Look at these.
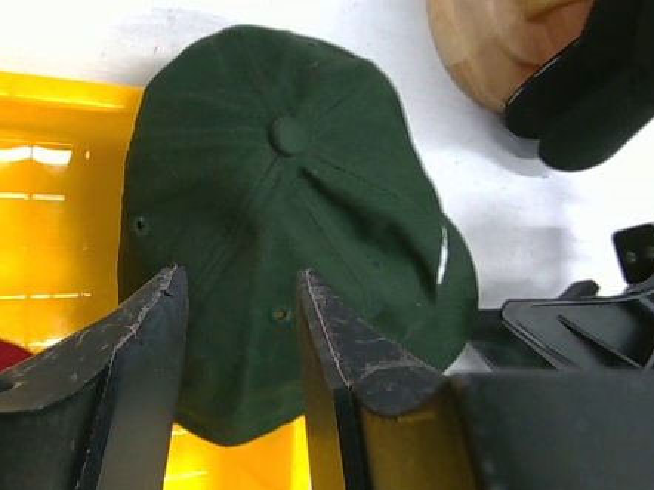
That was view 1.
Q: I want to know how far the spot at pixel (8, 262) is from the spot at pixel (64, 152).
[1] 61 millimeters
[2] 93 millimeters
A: 1
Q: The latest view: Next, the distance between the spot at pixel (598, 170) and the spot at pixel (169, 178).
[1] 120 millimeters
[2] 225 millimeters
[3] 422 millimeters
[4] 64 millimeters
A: 3
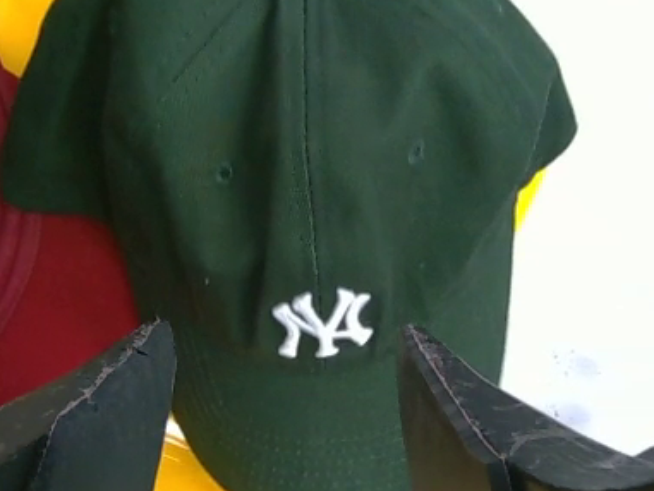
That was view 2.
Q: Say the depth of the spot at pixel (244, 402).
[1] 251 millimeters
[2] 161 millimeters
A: 1
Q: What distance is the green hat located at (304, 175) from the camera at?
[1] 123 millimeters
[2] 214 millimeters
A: 2
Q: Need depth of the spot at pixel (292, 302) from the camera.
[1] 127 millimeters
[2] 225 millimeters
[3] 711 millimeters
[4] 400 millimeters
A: 2
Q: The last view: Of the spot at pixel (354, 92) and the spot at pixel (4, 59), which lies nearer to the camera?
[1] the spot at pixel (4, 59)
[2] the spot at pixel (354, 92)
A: 2
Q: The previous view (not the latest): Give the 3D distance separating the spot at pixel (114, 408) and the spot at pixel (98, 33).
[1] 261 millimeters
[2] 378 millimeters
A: 1
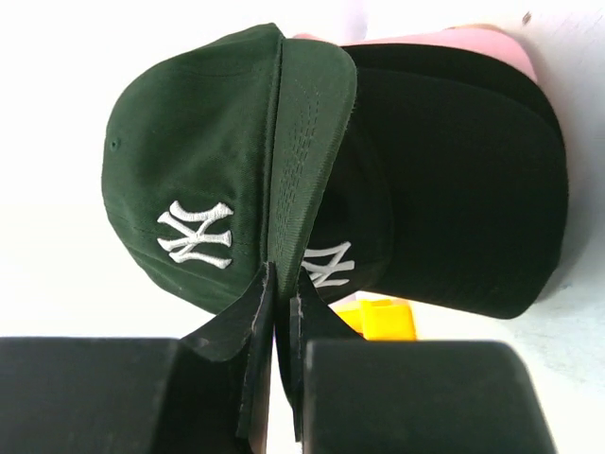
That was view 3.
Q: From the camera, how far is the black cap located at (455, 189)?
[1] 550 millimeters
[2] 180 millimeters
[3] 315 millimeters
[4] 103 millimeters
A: 2
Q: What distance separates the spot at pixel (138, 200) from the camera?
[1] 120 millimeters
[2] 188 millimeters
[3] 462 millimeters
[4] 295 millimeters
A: 2
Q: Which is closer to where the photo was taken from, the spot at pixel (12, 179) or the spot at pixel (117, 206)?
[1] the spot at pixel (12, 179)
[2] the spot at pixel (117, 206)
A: 2
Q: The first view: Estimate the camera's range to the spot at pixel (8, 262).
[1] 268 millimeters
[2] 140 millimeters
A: 1
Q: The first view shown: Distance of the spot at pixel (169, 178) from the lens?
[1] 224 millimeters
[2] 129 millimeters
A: 1
